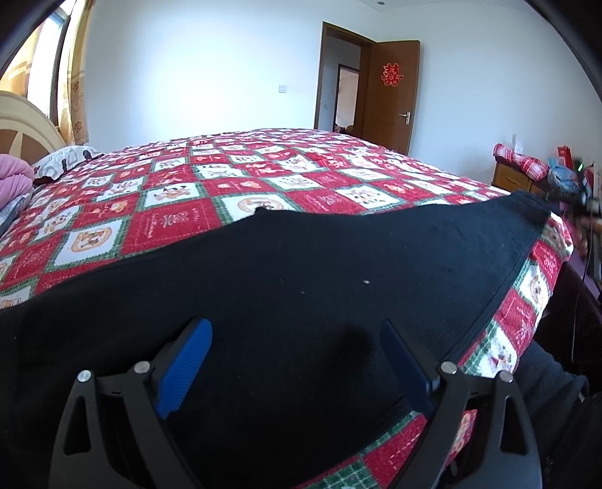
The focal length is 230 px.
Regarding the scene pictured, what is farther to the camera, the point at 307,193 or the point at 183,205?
the point at 307,193

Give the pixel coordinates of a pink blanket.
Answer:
(15, 177)

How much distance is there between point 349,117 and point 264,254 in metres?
5.005

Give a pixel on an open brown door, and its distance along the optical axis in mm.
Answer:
(391, 98), 2147 mm

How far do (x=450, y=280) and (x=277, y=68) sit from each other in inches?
104.58

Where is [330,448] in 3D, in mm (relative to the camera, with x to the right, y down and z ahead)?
(16, 86, 76)

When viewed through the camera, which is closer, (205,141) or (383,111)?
(205,141)

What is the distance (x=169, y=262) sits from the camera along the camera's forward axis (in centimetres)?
13.7

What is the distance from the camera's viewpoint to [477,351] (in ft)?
0.416

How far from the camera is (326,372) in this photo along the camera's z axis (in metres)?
0.104

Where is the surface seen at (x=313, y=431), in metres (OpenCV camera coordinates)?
(0.009, 0.078, 0.082)

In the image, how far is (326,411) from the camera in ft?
0.293

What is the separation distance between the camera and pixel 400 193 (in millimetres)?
345

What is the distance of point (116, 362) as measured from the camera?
0.266 feet

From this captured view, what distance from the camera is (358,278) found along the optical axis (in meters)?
0.153

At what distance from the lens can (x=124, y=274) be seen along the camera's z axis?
122 millimetres

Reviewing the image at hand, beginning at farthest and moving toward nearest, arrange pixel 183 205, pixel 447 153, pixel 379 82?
1. pixel 379 82
2. pixel 447 153
3. pixel 183 205

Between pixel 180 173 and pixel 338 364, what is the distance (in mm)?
423

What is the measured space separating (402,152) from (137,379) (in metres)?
2.940
